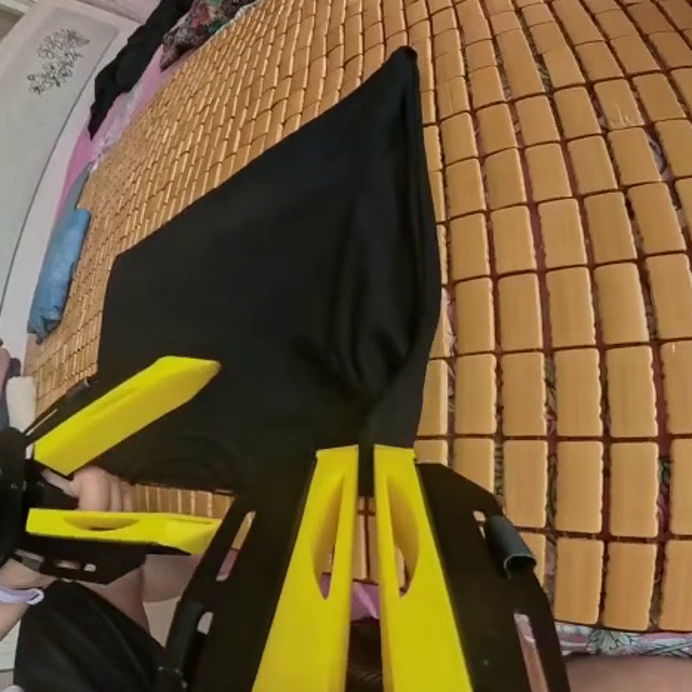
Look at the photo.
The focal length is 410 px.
- Which is the far one, pixel (x=377, y=331) or pixel (x=503, y=353)? Answer in a sentence.
- In this photo, of pixel (x=377, y=331) and pixel (x=503, y=353), the more distant one is pixel (x=377, y=331).
- Which is the far one, pixel (x=159, y=156) or pixel (x=466, y=243)? Answer in a sentence.
- In this photo, of pixel (x=159, y=156) and pixel (x=466, y=243), the more distant one is pixel (x=159, y=156).
- Which is the far one, pixel (x=356, y=129) or pixel (x=663, y=249)? Answer in a sentence.
- In this photo, of pixel (x=356, y=129) and pixel (x=663, y=249), the more distant one is pixel (x=356, y=129).
- Tell me the distance from the camera to pixel (x=411, y=511). Use meters. Tell me briefly.
- The distance between the lens and pixel (x=411, y=511) is 0.086 m.
- Please estimate how far pixel (x=411, y=511) lies from pixel (x=159, y=156). Use meters. Answer in a sentence.
- The segment joining pixel (x=411, y=511) and pixel (x=159, y=156) has a length of 0.668 m.
- Please give distance of pixel (x=356, y=129) from pixel (x=466, y=243). Use meters. Tell me briefly.
- From pixel (x=356, y=129) to pixel (x=466, y=243) it is 0.134 m.
